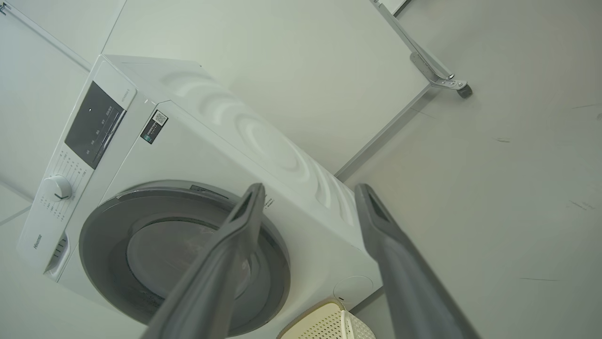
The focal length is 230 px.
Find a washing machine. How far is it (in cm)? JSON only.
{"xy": [166, 149], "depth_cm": 42.3}
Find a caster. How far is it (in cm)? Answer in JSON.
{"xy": [464, 92], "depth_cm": 85.9}
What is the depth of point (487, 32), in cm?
102.0
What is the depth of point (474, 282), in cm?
49.0
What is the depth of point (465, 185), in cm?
65.3
